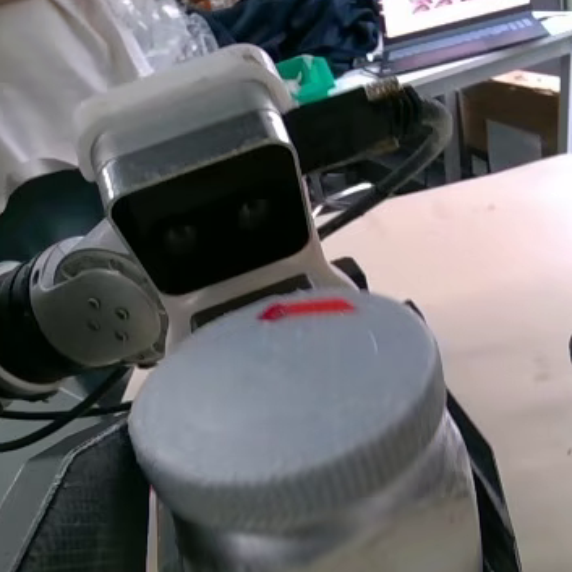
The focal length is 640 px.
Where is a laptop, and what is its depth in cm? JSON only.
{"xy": [438, 20], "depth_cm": 120.3}
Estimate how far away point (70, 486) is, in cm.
7.4
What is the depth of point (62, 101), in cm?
86.5
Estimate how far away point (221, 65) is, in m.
0.129
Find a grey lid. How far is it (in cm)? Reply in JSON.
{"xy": [287, 412], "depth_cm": 8.7}
